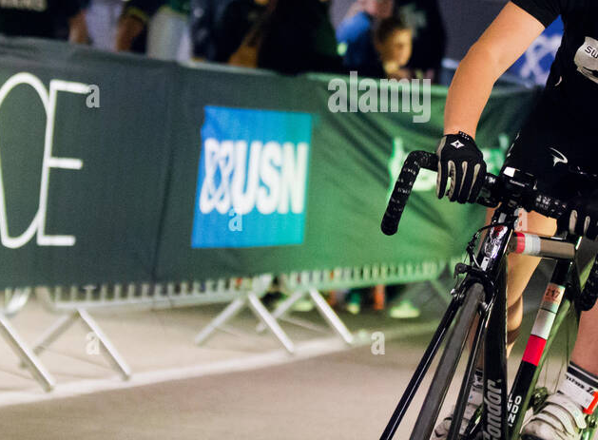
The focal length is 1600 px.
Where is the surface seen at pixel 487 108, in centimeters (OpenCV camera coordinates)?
(133, -79, 1123)

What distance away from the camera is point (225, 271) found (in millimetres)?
9112

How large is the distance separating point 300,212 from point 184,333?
1.35 m

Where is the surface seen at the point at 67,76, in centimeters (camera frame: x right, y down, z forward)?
(-113, -71, 789)

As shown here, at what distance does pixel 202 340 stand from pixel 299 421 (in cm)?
248

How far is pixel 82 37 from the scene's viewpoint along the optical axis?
11370mm

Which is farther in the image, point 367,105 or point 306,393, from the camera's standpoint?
point 367,105

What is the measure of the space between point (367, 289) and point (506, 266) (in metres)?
7.58

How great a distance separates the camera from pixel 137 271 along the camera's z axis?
847cm

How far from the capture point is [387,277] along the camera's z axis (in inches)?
428

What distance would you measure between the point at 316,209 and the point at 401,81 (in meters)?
1.57

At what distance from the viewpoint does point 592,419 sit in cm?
502

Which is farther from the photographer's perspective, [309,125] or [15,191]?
[309,125]

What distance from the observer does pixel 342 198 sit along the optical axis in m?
10.0

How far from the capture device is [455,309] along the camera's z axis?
433cm

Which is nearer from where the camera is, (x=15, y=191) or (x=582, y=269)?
(x=582, y=269)

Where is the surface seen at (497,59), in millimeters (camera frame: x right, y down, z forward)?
(562, -454, 4488)

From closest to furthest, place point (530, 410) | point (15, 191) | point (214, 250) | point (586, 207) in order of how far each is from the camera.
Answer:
point (586, 207), point (530, 410), point (15, 191), point (214, 250)

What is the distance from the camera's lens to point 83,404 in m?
7.86

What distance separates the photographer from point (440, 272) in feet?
38.5

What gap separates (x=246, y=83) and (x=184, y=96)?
0.52m

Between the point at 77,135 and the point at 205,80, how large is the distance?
40.0 inches

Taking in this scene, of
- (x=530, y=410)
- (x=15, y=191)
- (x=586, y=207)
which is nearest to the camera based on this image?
(x=586, y=207)
